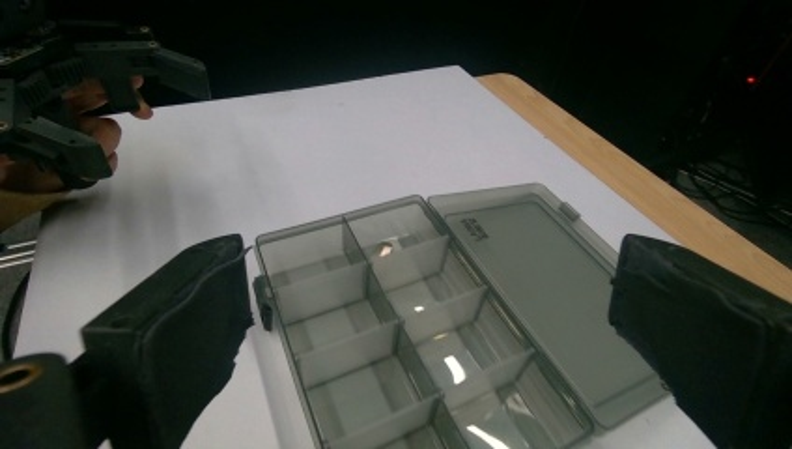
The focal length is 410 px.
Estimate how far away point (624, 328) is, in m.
0.086
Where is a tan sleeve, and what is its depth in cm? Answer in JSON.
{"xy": [21, 204], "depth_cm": 29.7}
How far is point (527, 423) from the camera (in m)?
0.243
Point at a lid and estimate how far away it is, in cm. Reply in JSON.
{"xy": [546, 260], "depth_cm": 33.4}
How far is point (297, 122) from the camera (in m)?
0.463
